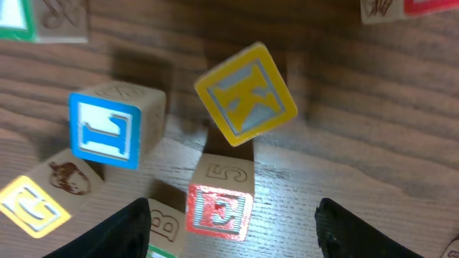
After going 4 cm forward, am I still short of the green-topped cube near [37, 21]? Answer yes or no. no
Along the direction of approach, how far does the yellow-topped cube near [241, 89] lie ahead of the tips? Use centimetres. Leave out the unit. 1.3
Quick one: lateral offset from the jaws to the yellow-topped cube near [241, 89]? Use centimetres. right: 0.5
wrist camera vertical offset from the gripper axis to the yellow-topped cube near [241, 89]
Use centimetres. up: 4.7
Find the left/right offset of the green-topped cube near [37, 21] relative to the tips of the gripper. Use centimetres. left: 7.0
